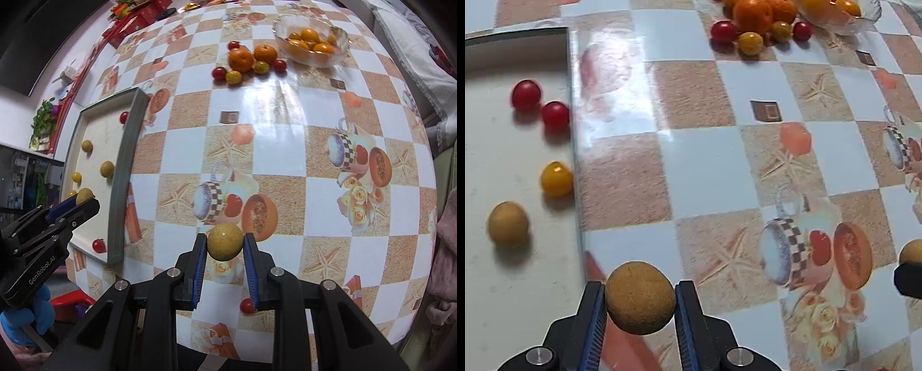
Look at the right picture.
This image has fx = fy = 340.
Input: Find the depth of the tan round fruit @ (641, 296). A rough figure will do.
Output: The tan round fruit @ (641, 296) sits about 0.11 metres away.
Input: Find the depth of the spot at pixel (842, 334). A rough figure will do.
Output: The spot at pixel (842, 334) sits about 0.23 metres away.
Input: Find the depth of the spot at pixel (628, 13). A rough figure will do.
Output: The spot at pixel (628, 13) sits about 0.29 metres away.
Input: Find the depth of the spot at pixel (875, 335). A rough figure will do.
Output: The spot at pixel (875, 335) sits about 0.23 metres away.
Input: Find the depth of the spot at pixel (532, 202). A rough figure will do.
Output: The spot at pixel (532, 202) sits about 0.21 metres away.
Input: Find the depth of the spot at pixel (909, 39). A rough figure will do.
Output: The spot at pixel (909, 39) sits about 0.38 metres away.
